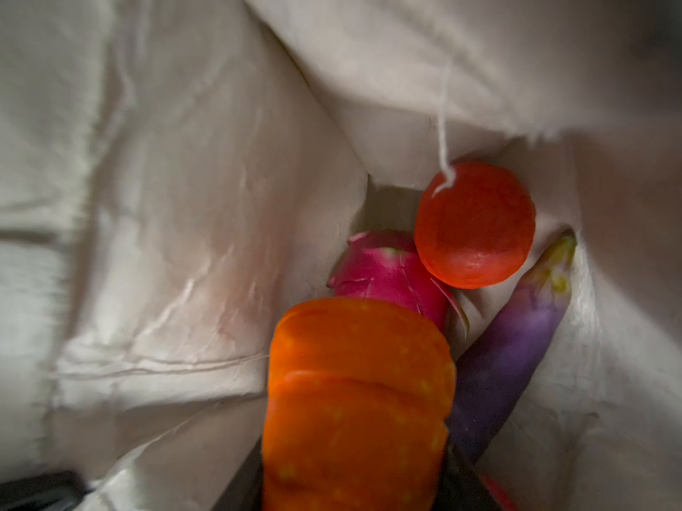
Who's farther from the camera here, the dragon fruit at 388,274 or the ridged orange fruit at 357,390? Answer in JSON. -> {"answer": "dragon fruit"}
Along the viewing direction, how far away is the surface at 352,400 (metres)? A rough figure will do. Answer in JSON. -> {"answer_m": 0.07}
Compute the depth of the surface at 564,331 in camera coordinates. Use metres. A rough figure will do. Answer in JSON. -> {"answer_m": 0.18}
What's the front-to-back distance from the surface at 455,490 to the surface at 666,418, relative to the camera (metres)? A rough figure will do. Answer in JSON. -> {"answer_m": 0.06}
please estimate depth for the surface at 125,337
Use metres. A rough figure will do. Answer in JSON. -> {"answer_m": 0.08}
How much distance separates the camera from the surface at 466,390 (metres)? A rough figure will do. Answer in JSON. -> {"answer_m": 0.17}
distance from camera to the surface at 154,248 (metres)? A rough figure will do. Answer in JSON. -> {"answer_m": 0.07}
